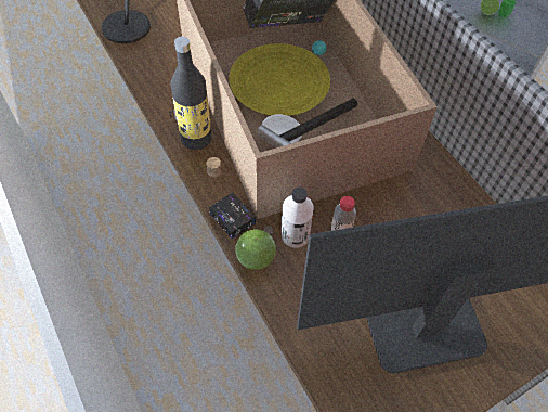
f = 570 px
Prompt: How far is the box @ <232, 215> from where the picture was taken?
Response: Approximately 1.24 m

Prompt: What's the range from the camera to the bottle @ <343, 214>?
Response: Approximately 1.16 m

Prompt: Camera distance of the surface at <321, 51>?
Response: Approximately 1.53 m

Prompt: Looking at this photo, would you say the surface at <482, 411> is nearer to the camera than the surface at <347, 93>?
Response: Yes

